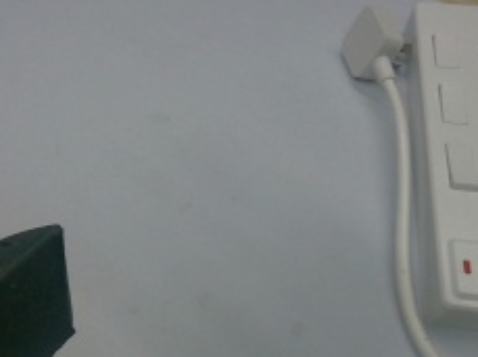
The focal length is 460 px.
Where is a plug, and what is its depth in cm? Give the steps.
Location: (372, 46)
Endpoints: (355, 75), (391, 15)
Size in the image = sqrt((391 - 355)^2 + (75 - 15)^2) = 70 px
Physical size: about 4.2 cm
Depth = focal length * physical size / size in the image = 460 * 4.2 / 70 = 27.6 cm
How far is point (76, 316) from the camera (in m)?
0.220
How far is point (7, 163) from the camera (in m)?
0.268
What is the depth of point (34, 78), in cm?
30.4
